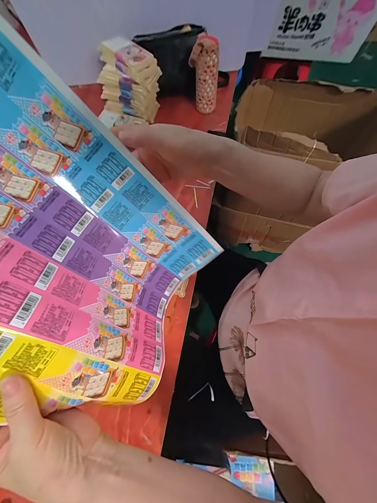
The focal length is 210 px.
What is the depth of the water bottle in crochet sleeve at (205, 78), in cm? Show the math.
Edge pixels: (203, 32), (203, 113)
Real size ≈ 21.0 cm
Size in pixels = 113 - 32 = 81 px
Depth = focal length × real size / size in pixels = 210 × 21.0 / 81 = 54.4 cm
